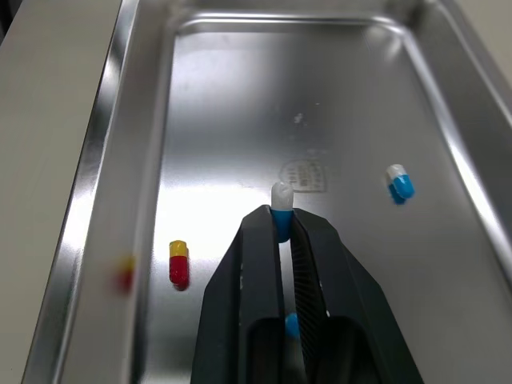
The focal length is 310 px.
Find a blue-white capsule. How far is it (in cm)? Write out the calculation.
Pixel: (398, 180)
Opposite edges: (391, 166), (406, 199)
Apparent size = √((406 − 391)² + (199 − 166)²) = 36 px
True size ≈ 2.0 cm
Depth = focal length × true size ÷ apparent size = 310 × 2.0 ÷ 36 = 17.2 cm
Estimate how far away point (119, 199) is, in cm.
13.7
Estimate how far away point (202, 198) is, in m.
0.156
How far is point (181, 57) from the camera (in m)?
0.206
